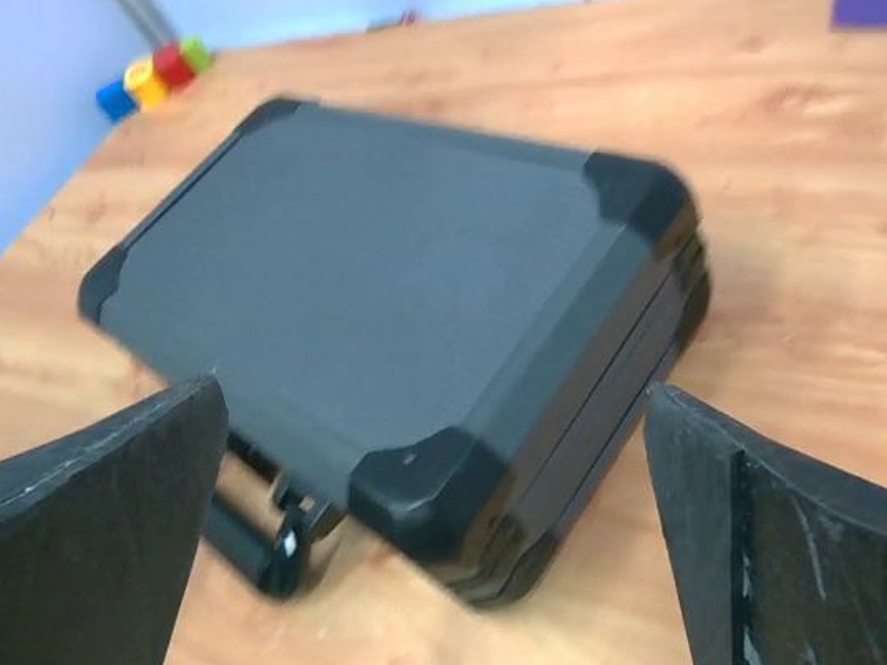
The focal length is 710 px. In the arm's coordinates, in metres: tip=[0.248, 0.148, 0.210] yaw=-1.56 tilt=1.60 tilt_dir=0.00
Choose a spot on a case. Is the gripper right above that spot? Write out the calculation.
Case: at (430, 286)
Going straight down, the gripper lands at: (620, 658)
Gap right in the picture ≈ -0.048 m
Gap up in the picture ≈ 0.136 m
Picture right, in the arm's axes = (cos(yaw), sin(yaw)) = (cos(-1.56), sin(-1.56)) = (0.011, -1.000)
Picture up, in the arm's axes = (-sin(yaw), cos(yaw)) = (1.000, 0.011)
Move = gap right × picture right + gap up × picture up = -0.048 × (0.011, -1.000) + 0.136 × (1.000, 0.011) = (0.135, 0.049) m
New position = tip + move = (0.248, 0.148) + (0.135, 0.049) = (0.383, 0.197) m
Length of the move = √(0.135² + 0.049²) = 0.144 m
Lined up (within 0.02 m)? 0.144 ≥ 0.02, so no
